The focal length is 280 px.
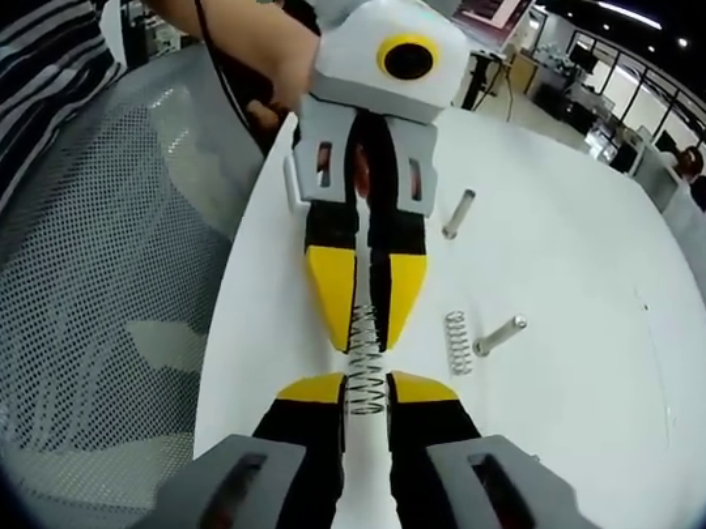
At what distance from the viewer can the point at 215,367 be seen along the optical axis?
6.95 inches

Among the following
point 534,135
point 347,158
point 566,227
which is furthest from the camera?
point 534,135

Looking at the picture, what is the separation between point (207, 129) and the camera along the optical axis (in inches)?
8.93

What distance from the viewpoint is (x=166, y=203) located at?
0.194 m

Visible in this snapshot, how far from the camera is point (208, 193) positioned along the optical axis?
239 mm

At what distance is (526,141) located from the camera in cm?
47.9

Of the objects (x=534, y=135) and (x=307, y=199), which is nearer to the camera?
(x=307, y=199)

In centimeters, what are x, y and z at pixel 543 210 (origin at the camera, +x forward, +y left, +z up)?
(33.4, -28.0, 7.7)

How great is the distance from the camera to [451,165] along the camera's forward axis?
0.358 meters

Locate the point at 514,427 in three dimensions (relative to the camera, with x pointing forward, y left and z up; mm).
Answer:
(167, -128, -133)

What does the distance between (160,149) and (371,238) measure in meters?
0.198

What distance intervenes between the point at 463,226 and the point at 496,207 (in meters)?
0.076

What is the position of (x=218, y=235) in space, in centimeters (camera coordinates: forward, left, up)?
(25.2, 13.3, 2.8)

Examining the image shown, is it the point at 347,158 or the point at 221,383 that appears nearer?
the point at 347,158

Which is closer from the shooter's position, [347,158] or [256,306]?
[347,158]

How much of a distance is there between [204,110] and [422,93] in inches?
8.76

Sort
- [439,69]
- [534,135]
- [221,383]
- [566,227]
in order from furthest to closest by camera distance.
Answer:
[534,135] → [566,227] → [221,383] → [439,69]

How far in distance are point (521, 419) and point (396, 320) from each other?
0.533 feet

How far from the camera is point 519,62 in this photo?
10.152 feet

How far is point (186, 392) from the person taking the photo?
0.184 metres

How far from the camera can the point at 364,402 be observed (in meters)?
0.115

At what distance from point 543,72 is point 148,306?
5389mm

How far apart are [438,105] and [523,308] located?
0.209 m
